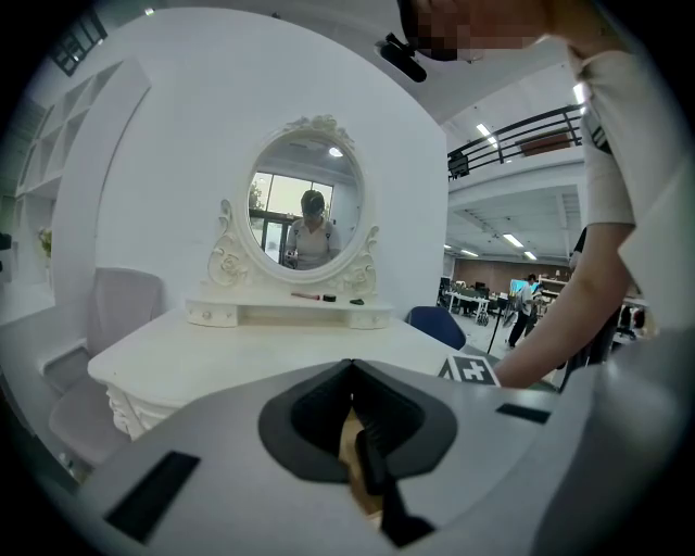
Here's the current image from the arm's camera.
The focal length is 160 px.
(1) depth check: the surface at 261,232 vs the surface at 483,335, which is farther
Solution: the surface at 483,335
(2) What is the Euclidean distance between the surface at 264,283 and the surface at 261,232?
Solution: 0.187 metres
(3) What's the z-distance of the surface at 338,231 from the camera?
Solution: 0.649 metres
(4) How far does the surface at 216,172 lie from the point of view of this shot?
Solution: 0.440 metres
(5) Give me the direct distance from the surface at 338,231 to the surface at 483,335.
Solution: 4.373 metres
